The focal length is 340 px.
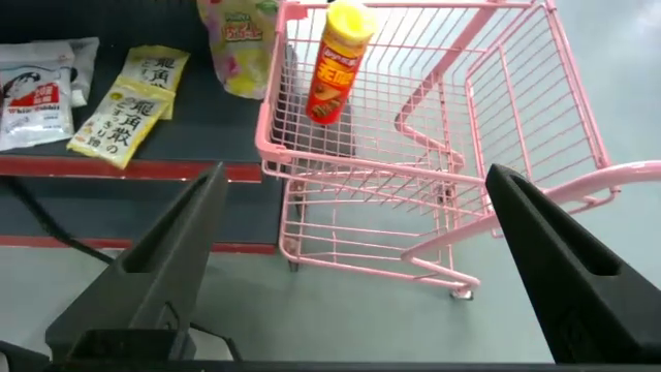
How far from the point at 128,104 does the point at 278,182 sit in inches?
18.93

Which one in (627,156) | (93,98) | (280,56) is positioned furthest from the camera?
(627,156)

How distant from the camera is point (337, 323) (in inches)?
42.66

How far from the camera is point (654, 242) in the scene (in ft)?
4.364

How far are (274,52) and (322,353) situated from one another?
896mm

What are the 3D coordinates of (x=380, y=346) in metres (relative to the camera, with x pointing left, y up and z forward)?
(-0.171, -0.507, 1.069)

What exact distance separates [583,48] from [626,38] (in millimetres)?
271

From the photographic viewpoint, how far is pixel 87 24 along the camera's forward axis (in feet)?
2.384

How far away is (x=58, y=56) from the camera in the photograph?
69.7cm

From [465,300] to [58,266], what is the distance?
1317mm

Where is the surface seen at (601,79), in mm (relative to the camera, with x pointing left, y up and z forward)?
(-1371, 536, 1669)

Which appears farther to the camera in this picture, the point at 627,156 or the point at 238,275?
the point at 627,156

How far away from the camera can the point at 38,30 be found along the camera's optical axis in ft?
2.445

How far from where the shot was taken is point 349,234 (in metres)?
1.179

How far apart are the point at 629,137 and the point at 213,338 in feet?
6.312

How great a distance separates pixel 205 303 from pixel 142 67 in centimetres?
71.4

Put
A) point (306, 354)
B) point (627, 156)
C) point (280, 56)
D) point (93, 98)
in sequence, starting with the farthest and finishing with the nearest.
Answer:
point (627, 156)
point (306, 354)
point (93, 98)
point (280, 56)

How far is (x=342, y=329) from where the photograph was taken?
108.0 cm

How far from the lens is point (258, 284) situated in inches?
43.59

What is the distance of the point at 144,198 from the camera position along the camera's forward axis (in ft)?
3.413

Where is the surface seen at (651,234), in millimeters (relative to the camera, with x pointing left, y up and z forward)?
(-1299, -189, 1342)

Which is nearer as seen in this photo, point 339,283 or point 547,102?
point 339,283

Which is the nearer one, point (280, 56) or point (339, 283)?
point (280, 56)
